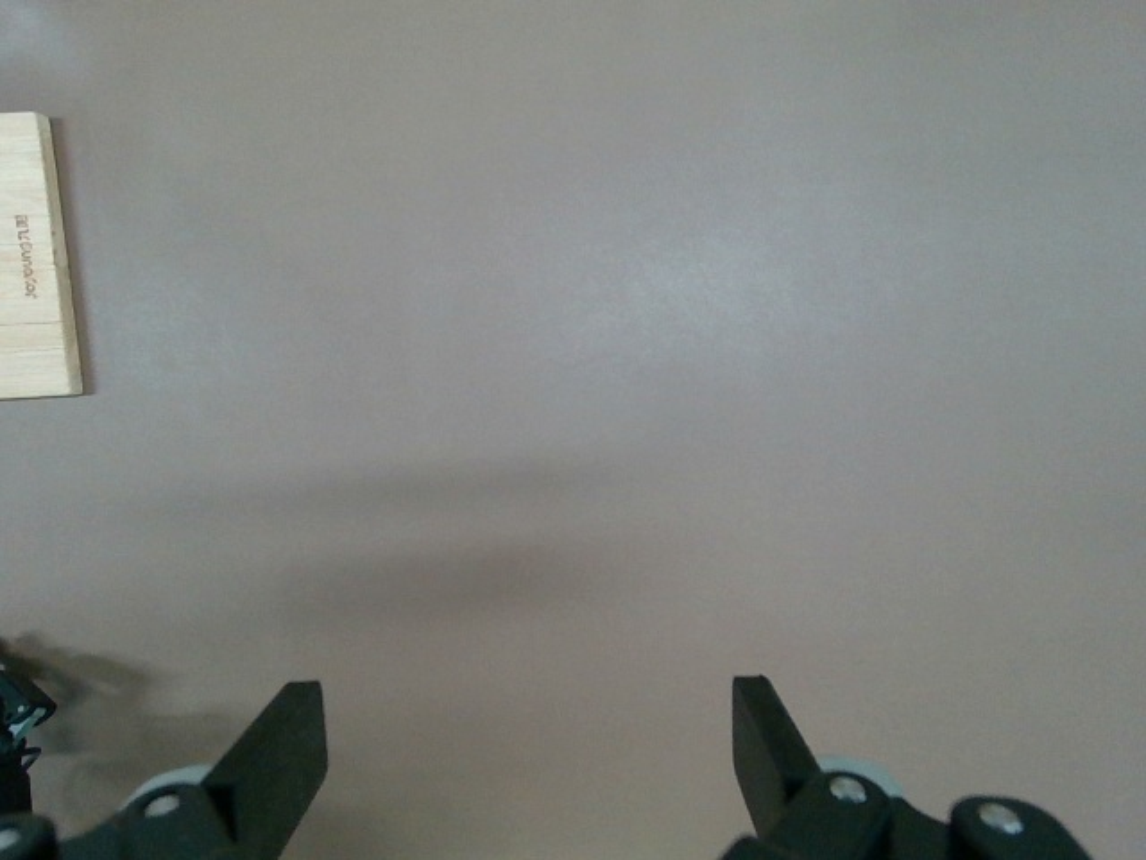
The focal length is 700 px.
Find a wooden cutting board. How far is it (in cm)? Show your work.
Location: (38, 321)
Edge pixels: (41, 115), (41, 396)
Size in pixels = 396 − 115 = 281 px
Physical size ≈ 23.9 cm
Distance = focal length × physical size ÷ size in pixels = 700 × 23.9 ÷ 281 = 59.5 cm
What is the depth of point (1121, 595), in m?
0.61
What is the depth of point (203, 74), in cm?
58.3
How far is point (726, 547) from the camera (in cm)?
61.2
